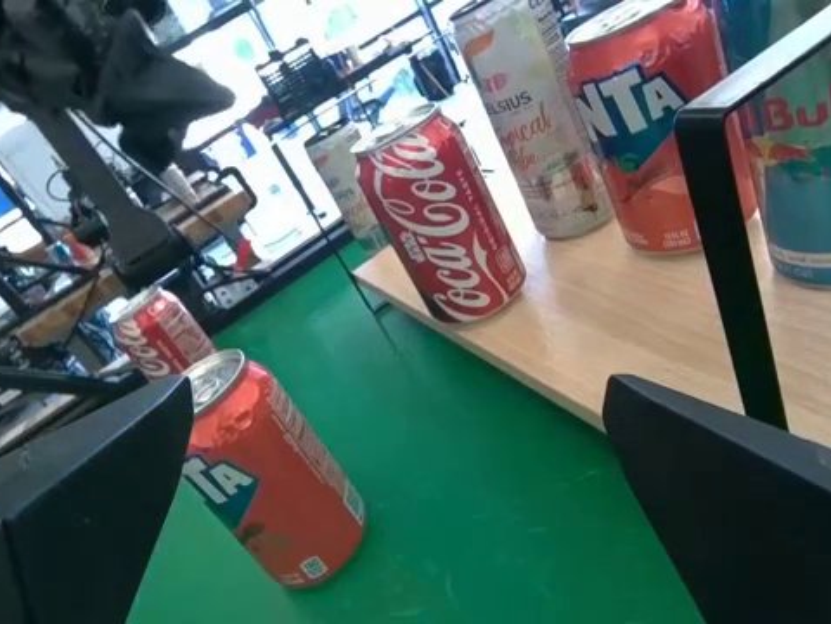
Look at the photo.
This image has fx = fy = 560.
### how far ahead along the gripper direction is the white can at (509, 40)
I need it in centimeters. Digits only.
24.3

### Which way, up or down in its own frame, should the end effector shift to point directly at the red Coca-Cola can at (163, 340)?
down

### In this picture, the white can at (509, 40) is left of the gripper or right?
right

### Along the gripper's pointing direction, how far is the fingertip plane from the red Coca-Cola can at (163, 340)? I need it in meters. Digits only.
0.343

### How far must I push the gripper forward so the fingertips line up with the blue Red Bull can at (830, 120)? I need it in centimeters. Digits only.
10.8

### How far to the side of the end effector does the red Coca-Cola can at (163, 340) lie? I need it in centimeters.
left: 17.6

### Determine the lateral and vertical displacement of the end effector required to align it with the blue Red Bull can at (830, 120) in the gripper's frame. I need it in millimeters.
right: 153 and up: 50

